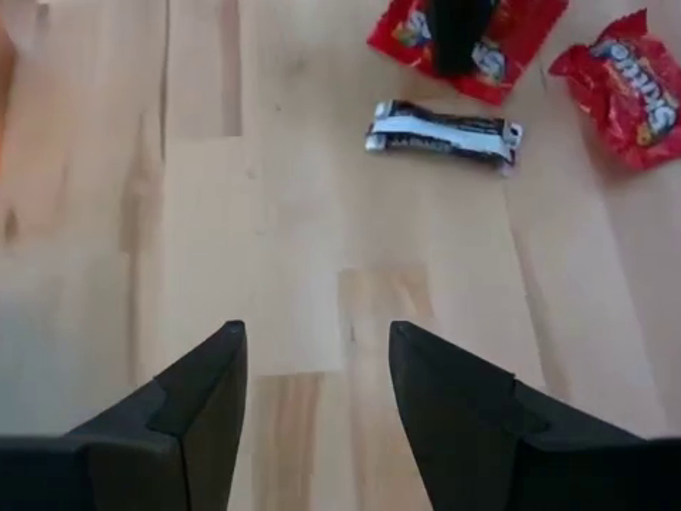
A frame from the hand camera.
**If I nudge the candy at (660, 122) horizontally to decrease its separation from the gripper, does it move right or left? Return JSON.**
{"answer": "left"}

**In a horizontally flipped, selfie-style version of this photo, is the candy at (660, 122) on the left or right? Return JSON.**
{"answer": "left"}

